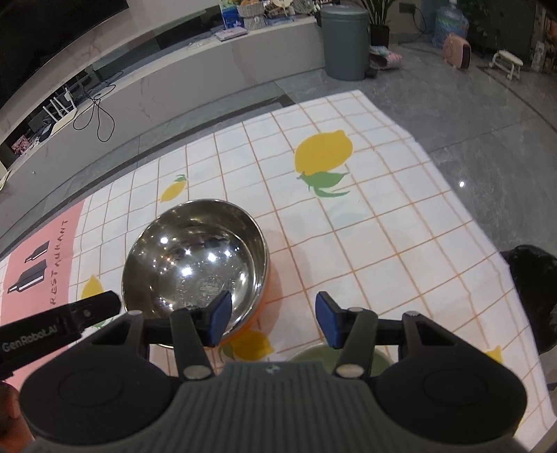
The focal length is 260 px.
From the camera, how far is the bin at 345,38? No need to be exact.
92 cm
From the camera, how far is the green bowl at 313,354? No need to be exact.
16 cm
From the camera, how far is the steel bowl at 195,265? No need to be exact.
19 cm
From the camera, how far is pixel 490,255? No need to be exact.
20 cm
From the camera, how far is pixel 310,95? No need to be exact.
109 cm
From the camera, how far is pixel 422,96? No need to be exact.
98 cm
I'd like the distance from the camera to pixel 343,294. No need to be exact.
22 cm
